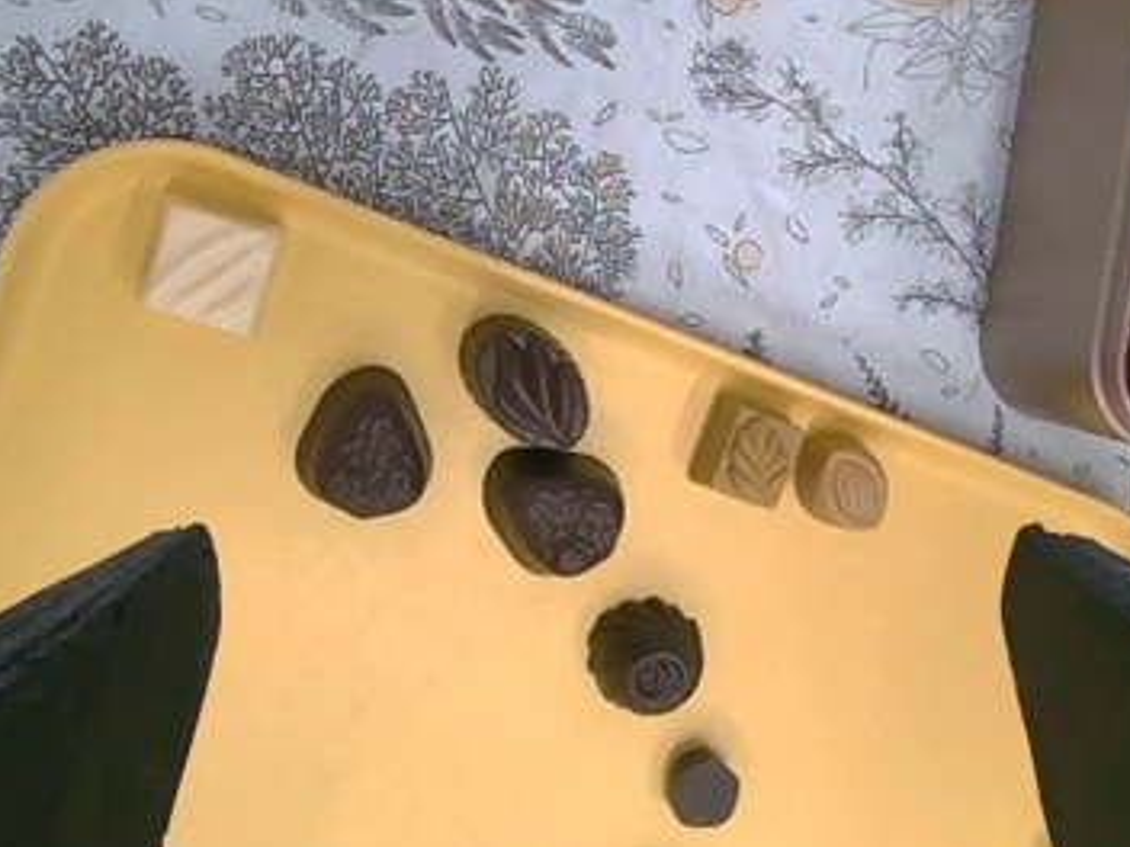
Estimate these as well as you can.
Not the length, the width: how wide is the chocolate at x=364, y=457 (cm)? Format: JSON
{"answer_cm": 2.9}
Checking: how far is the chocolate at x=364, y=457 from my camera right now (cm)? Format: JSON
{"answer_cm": 30.8}
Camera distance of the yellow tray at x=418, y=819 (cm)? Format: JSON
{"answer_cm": 33.8}
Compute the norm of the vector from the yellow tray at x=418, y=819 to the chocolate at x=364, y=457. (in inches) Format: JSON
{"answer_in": 3.8}
